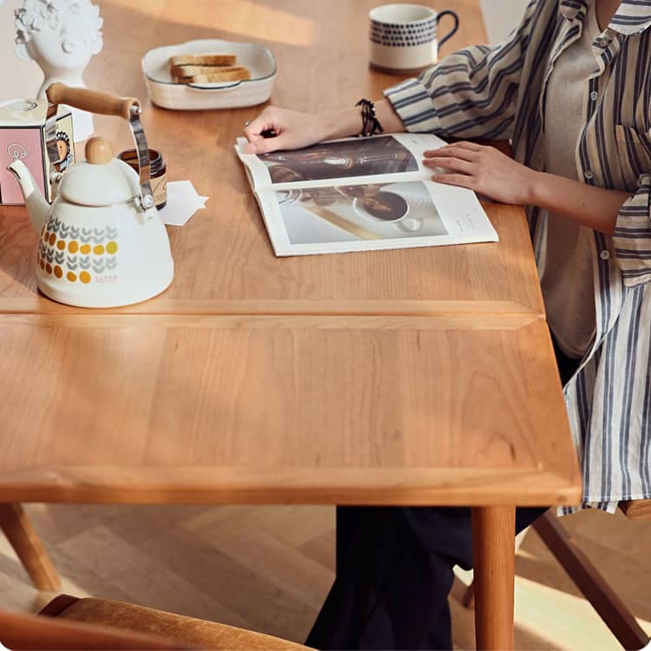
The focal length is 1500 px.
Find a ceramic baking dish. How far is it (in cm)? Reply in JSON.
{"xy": [210, 90], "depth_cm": 214.4}
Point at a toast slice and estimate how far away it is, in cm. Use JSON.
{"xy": [216, 76], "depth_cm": 217.1}
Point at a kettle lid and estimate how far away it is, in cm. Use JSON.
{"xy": [100, 178], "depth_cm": 161.8}
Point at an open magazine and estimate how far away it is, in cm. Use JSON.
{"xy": [360, 196], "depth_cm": 184.7}
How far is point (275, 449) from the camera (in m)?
1.483
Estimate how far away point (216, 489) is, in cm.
144.9
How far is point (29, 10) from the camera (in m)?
1.978
